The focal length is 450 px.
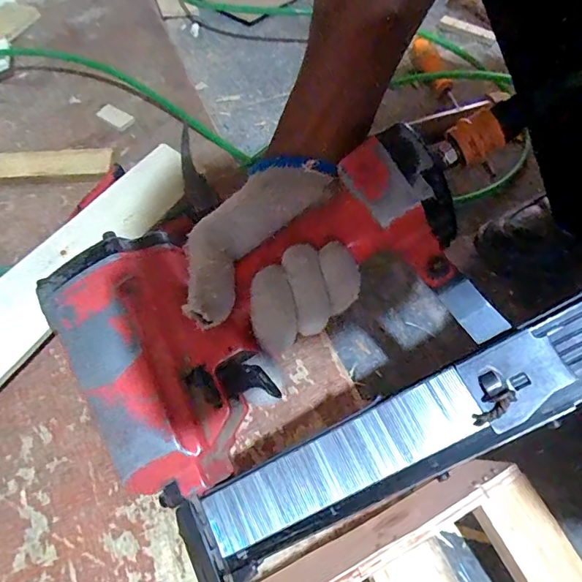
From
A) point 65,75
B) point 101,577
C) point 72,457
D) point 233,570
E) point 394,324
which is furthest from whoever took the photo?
point 65,75

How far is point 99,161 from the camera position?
50.6 cm

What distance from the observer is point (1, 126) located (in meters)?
0.57

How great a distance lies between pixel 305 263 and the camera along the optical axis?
24.6 centimetres

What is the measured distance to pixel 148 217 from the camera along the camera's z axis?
45.5 centimetres

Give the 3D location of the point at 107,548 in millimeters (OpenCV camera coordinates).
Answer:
(-132, 185, 321)

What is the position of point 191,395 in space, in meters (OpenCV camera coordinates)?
(-0.057, 0.060, 0.258)

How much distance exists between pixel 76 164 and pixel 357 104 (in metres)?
0.34

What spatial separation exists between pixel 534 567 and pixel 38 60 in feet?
2.58

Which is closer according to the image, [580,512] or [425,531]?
[425,531]

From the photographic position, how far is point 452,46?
0.64m

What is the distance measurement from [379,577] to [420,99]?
1.745 ft

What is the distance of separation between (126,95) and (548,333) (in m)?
0.57

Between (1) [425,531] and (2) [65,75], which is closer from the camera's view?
(1) [425,531]

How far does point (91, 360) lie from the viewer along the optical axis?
0.27m

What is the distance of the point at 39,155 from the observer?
52.3 cm

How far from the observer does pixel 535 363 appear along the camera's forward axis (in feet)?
0.73

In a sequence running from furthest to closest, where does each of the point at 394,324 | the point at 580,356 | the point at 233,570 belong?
the point at 394,324 > the point at 233,570 > the point at 580,356

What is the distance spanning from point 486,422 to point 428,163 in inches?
5.29

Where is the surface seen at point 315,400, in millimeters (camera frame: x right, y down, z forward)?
(20, 91, 373)

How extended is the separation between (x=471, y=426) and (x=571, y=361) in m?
0.06

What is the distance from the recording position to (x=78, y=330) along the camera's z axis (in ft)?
0.91

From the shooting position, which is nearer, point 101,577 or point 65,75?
point 101,577
